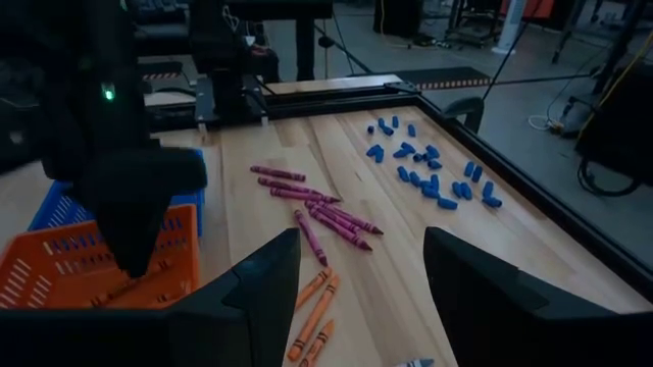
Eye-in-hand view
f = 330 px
Suppose the image is cut in two down the middle and only the left piece is saved. Is the part of the orange basket at (59,271) in the saved piece? Yes
The orange basket at (59,271) lands on which side, left or right, if the image is flipped top-to-bottom? Left
